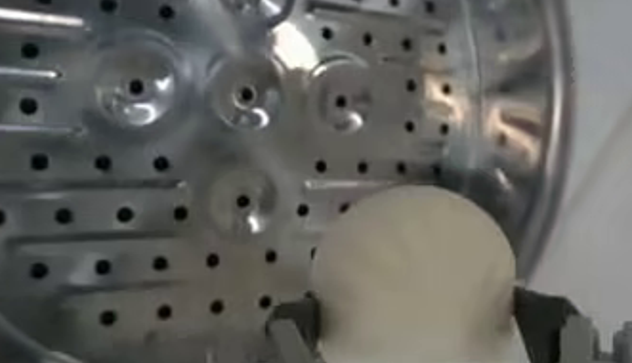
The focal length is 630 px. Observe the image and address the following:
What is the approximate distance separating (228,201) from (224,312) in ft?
0.18

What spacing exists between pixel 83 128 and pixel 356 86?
0.444 ft

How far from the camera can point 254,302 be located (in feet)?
1.06

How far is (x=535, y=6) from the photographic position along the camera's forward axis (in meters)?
0.31

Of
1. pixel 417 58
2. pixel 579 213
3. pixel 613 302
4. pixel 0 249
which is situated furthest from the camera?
pixel 579 213

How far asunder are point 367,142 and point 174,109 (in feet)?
0.34

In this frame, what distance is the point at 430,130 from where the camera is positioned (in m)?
0.35

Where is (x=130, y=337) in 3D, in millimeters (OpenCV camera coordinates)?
(-84, 71, 302)

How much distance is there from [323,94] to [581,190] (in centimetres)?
38.4

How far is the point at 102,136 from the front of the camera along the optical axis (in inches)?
11.37

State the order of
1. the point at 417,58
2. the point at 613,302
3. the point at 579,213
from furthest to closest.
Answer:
the point at 579,213 → the point at 613,302 → the point at 417,58

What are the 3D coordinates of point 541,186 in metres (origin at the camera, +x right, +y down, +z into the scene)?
(0.116, 0.002, 0.313)

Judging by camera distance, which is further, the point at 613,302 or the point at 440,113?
the point at 613,302

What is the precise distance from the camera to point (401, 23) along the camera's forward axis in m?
0.35

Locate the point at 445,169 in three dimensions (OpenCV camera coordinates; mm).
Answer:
(75, -7, 358)

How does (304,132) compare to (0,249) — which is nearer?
(0,249)

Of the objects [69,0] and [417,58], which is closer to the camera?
[69,0]

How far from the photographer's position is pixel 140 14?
0.29 m

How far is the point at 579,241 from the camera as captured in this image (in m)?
0.57

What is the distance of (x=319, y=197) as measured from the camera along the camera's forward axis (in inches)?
13.11

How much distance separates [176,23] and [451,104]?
15.8cm

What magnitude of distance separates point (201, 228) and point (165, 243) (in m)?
0.02

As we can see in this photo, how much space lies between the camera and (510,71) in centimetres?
33.6
